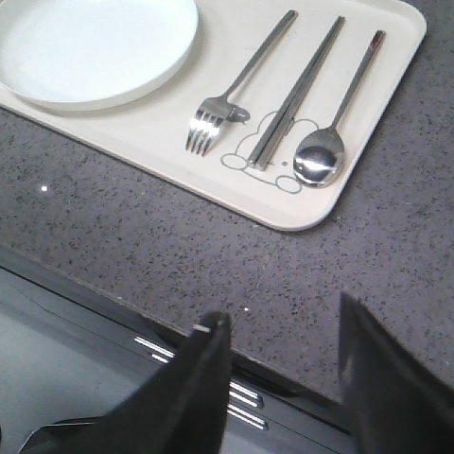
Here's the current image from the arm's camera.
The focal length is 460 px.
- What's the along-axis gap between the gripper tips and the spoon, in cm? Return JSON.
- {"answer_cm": 24.7}
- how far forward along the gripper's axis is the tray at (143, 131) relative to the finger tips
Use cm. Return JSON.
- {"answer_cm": 27.4}
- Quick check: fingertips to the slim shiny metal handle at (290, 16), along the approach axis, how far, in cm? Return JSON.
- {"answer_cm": 38.1}
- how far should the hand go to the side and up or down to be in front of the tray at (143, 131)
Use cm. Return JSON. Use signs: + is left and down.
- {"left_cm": 11.2, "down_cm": -0.3}
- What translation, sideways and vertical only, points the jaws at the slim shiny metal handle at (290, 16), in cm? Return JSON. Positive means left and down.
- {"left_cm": -0.6, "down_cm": -9.2}
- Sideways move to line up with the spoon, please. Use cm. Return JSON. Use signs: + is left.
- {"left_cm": -2.7}
